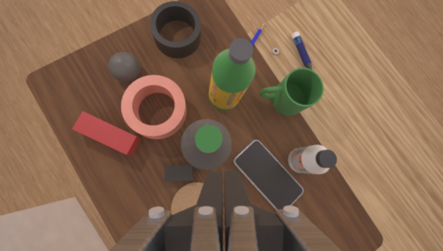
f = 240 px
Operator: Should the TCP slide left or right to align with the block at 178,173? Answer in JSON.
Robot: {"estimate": "left"}
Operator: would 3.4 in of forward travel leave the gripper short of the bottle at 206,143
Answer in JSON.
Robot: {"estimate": true}
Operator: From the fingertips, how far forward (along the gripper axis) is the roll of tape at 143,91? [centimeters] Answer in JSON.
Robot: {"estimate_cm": 34.7}
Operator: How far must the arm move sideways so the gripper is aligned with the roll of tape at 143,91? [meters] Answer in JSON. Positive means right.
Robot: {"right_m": -0.151}
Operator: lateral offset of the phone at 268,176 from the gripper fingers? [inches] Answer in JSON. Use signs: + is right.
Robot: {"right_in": 3.5}
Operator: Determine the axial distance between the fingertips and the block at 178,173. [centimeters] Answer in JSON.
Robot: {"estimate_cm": 32.2}
